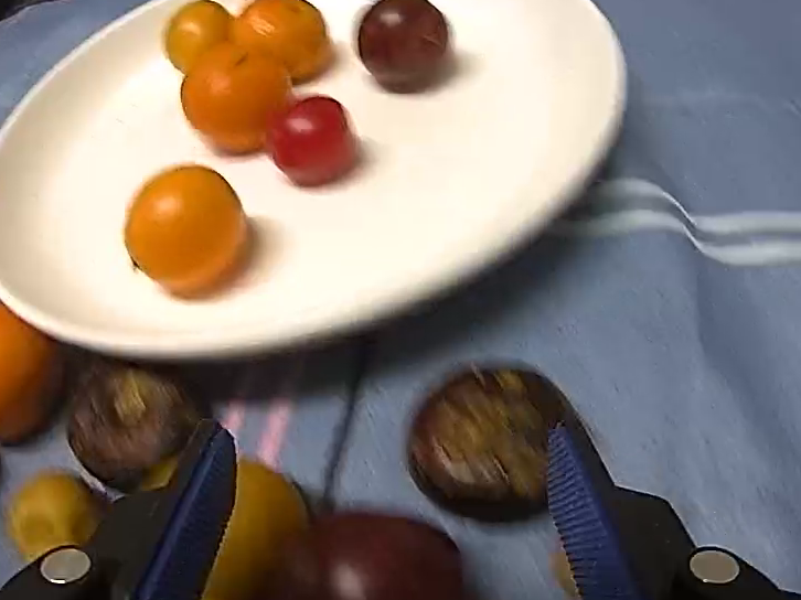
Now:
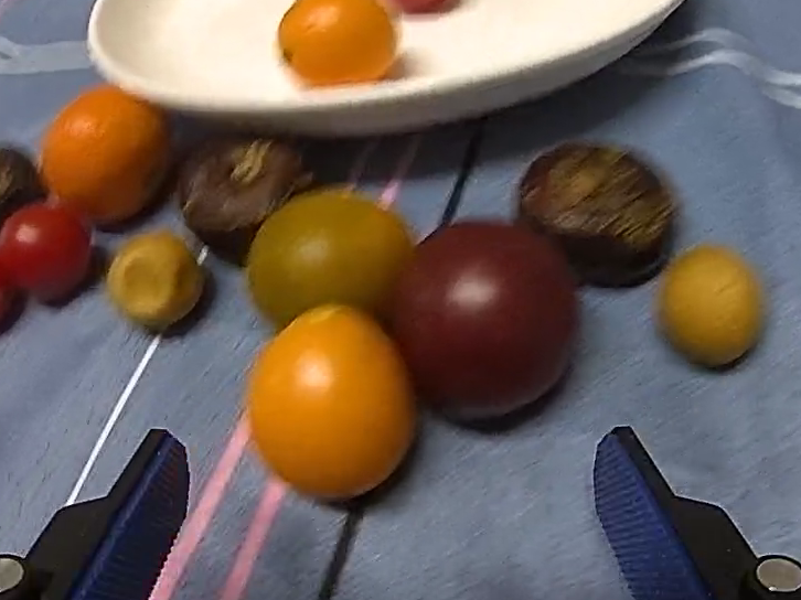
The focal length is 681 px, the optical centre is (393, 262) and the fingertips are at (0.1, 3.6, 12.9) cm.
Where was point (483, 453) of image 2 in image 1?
out of view
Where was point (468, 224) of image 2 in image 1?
[348, 509]
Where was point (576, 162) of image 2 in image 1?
[470, 400]
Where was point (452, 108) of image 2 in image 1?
[339, 329]
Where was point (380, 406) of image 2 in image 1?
out of view
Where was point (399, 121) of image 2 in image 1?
[283, 347]
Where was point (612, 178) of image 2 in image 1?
[509, 419]
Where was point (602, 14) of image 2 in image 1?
[508, 181]
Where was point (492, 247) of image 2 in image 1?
[372, 536]
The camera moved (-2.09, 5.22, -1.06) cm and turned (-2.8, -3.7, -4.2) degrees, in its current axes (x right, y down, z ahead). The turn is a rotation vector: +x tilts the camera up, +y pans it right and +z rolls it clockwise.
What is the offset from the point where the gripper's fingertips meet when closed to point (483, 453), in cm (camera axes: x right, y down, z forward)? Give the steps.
In image 1: out of view, so can't triangulate
Depth by eye: about 14.4 cm
Right of the camera: about 2.0 cm
Down from the camera: about 4.2 cm
From the fingertips = (right, down, depth) - fingertips = (2.0, 4.2, 14.4) - (0.1, 3.6, 12.9) = (1.9, 0.6, 1.5) cm
Between the fingers? maybe
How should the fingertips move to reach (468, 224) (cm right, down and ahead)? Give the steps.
In image 1: (348, 509)
Lens distortion: small
Corrected for the turn = (348, 509) rotated by (2.8, 3.7, 4.2) degrees = (376, 469)
Shift in y = 469 - 224 = 245 px
Pixels from centre = 469 - 262 = 207 px
Depth = (focal length * move down - pixels from centre * move ahead) / shift = (681 * 5.22 - 207 * (-1.06)) / 245 = (3554.82 - (-219.42)) / 245 = 3774.24 / 245 = 15.4 cm
Right of the camera = (x - centre x) * depth / focal length = (468 - 393) * 15.4 / 681 = 1.7 cm
Down from the camera = (y - centre y) * depth / focal length = (224 - 262) * 15.4 / 681 = -0.9 cm
From the fingertips = (right, down, depth) - fingertips = (1.7, -0.9, 15.4) - (0.1, 3.6, 12.9) = (1.6, -4.5, 2.5) cm
Between the fingers? no
